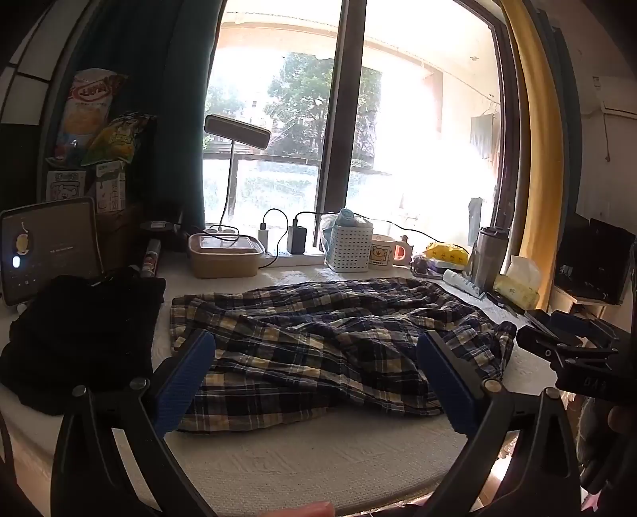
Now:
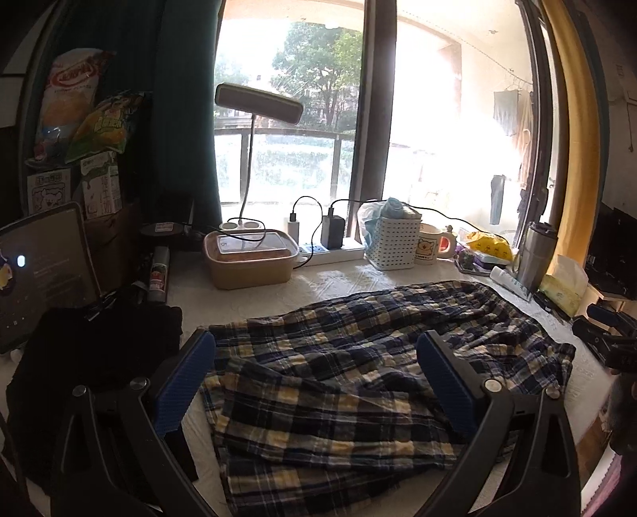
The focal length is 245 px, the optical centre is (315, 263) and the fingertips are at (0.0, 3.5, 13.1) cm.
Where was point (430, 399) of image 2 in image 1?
[343, 344]
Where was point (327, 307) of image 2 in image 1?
[280, 290]
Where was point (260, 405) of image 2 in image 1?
[208, 328]
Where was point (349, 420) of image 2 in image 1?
[269, 345]
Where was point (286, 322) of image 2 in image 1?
[244, 297]
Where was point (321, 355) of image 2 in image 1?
[266, 317]
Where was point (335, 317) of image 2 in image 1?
[285, 297]
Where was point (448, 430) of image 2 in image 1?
[363, 375]
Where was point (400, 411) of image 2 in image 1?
[313, 345]
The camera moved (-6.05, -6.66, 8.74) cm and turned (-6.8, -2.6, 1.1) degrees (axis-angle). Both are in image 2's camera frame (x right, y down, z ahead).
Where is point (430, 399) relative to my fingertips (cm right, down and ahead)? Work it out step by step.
Same point in image 1: (343, 344)
Lens distortion: too large to triangulate
Estimated depth ~ 17.8 cm
Right of the camera ~ 10.4 cm
Down from the camera ~ 12.3 cm
From the fingertips = (right, down, depth) - fingertips = (10.4, 12.3, 17.8) - (0.0, 3.5, 13.1) = (10.4, 8.8, 4.7) cm
Is that point where the fingertips would close? no
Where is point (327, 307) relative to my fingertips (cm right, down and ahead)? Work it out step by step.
Same point in image 1: (280, 290)
Lens distortion: small
With the camera's turn undone = (280, 290) rotated by (6.8, 2.6, -1.1) degrees = (292, 261)
Disparity in y = 261 - 307 = -46 px
Pixels from centre = 261 - 263 = -2 px
Depth = (focal length * move down - pixels from centre * move ahead) / disparity = (245 * (-6.66) - (-2) * 8.74) / (-46) = (-1631.7 - (-17.48)) / (-46) = -1614.22 / (-46) = 35.1 cm
Right of the camera = (x - centre x) * depth / focal length = (327 - 315) * 35.1 / 245 = 1.7 cm
Down from the camera = (y - centre y) * depth / focal length = (307 - 263) * 35.1 / 245 = 6.3 cm
From the fingertips = (right, down, depth) - fingertips = (1.7, 6.3, 35.1) - (0.0, 3.5, 13.1) = (1.7, 2.8, 22.0) cm
Is that point where the fingertips would close? no
